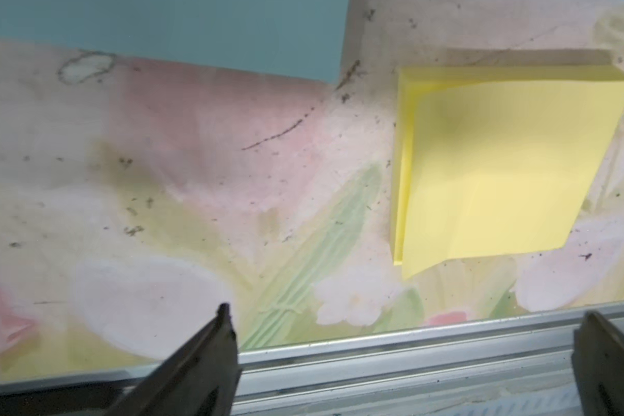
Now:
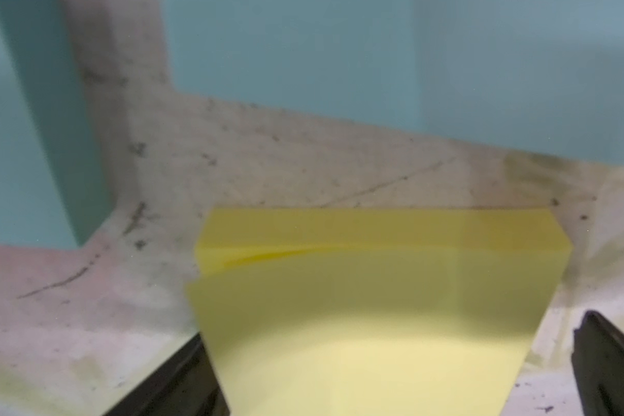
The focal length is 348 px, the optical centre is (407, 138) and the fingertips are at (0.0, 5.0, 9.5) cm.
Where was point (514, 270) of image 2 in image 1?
[599, 100]
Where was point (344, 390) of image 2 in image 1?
[464, 222]
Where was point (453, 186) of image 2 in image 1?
[560, 46]
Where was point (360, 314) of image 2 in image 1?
[496, 140]
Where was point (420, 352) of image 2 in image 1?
[525, 178]
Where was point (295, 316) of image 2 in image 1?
[458, 140]
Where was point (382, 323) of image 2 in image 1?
[507, 150]
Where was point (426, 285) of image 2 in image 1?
[542, 115]
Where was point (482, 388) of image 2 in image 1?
[556, 219]
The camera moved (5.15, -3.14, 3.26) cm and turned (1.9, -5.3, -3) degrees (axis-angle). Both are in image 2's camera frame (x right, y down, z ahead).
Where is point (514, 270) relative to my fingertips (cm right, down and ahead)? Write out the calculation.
Match in image 1: (599, 100)
Lens distortion: small, but non-square pixels can throw off triangulation
Depth ≈ 7.6 cm
Right of the camera ≈ 2.4 cm
Down from the camera ≈ 2.7 cm
Offset = (right, down, depth) - fingertips = (2.4, 2.7, 7.6) - (0.0, 5.0, 9.5) = (2.4, -2.3, -1.9) cm
Would the fingertips close on that exact spot? no
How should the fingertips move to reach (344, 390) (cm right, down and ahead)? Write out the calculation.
Match in image 1: (464, 222)
Lens distortion: small
With the camera's turn undone = (464, 222) rotated by (-1.9, 5.3, 3) degrees = (493, 240)
Shift in y = 240 - 390 = -150 px
Pixels from centre = 240 - 138 = 102 px
Depth = (focal length * move down - pixels from centre * move ahead) / shift = (348 * (-3.14) - 102 * 3.26) / (-150) = (-1092.72 - 332.52) / (-150) = -1425.24 / (-150) = 9.5 cm
Right of the camera ≈ -1.7 cm
Down from the camera ≈ 6.5 cm
Offset = (right, down, depth) - fingertips = (-1.7, 6.5, 9.5) - (0.0, 5.0, 9.5) = (-1.7, 1.5, 0.0) cm
Would the fingertips close on that exact spot? maybe
